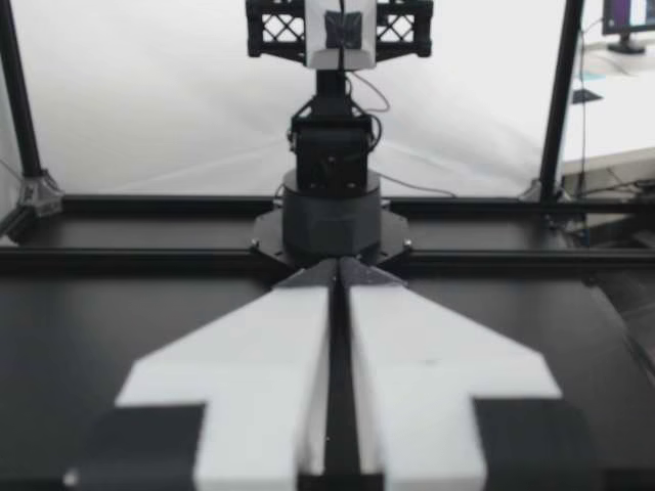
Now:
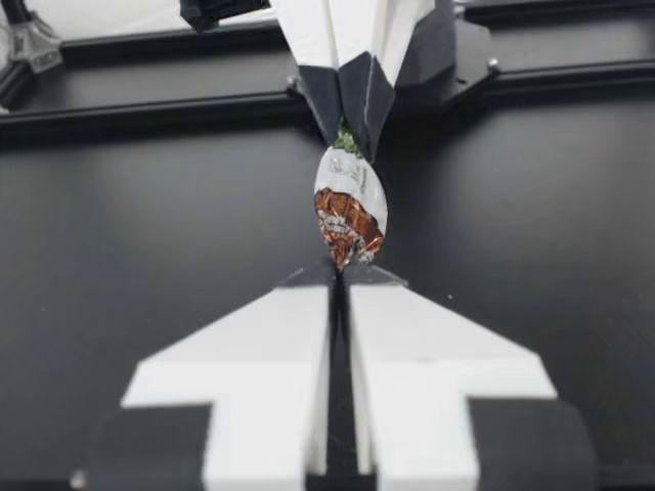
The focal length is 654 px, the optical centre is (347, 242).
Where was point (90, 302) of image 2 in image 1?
[84, 393]
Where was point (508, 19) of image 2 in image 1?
[422, 213]
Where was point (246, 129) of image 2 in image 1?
[214, 275]
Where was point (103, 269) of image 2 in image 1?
[95, 370]
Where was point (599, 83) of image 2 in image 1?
[484, 264]
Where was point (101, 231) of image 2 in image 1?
[94, 342]
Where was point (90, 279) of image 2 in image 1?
[84, 377]
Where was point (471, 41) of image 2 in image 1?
[392, 226]
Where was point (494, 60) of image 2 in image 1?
[409, 241]
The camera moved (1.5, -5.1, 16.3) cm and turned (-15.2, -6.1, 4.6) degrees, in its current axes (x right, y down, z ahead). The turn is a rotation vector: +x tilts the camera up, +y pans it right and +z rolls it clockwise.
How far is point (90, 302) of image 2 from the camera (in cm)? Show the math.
Match in image 1: (84, 393)
Lens distortion: small
Corrected for the turn = (84, 393) rotated by (15.2, 6.1, -4.6) degrees = (173, 231)
Parallax in x = 173 - 90 = 83 px
Pixels from centre = 173 - 347 = -174 px
Depth = (focal length * move right - pixels from centre * move ahead) / parallax = (654 * 1.5 - (-174) * 16.3) / 83 = (981 - (-2836.2)) / 83 = 3817.2 / 83 = 46.0 cm
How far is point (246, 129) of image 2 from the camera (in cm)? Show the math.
Match in image 1: (214, 275)
Lens distortion: small
Corrected for the turn = (214, 275) rotated by (15.2, 6.1, -4.6) degrees = (280, 108)
Parallax in x = 280 - 246 = 34 px
Pixels from centre = 280 - 347 = -67 px
Depth = (focal length * move right - pixels from centre * move ahead) / parallax = (654 * 1.5 - (-67) * 16.3) / 34 = (981 - (-1092.1)) / 34 = 2073.1 / 34 = 61.0 cm
